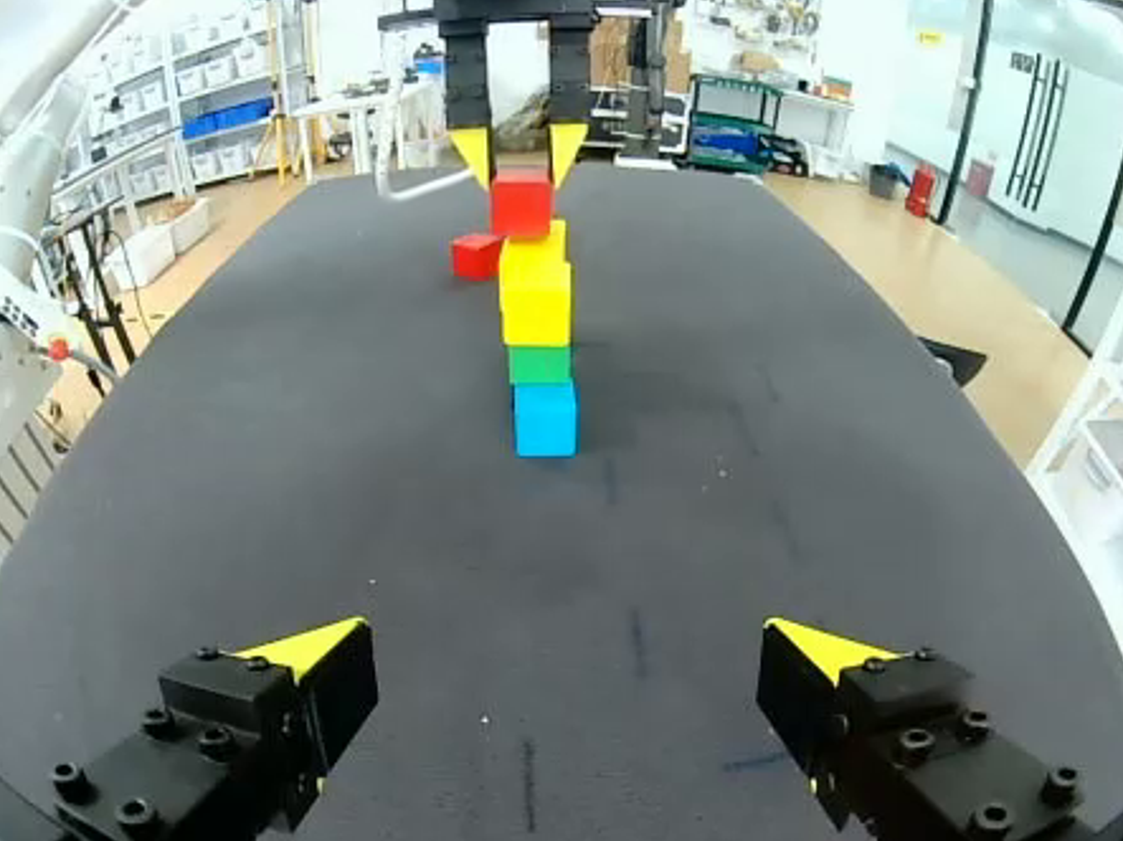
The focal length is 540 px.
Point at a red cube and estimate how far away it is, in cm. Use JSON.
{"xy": [523, 191], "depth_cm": 24.5}
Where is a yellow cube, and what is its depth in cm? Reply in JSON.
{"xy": [538, 287], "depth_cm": 22.9}
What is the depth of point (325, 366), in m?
0.326
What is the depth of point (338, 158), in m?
3.469
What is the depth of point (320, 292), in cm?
40.2
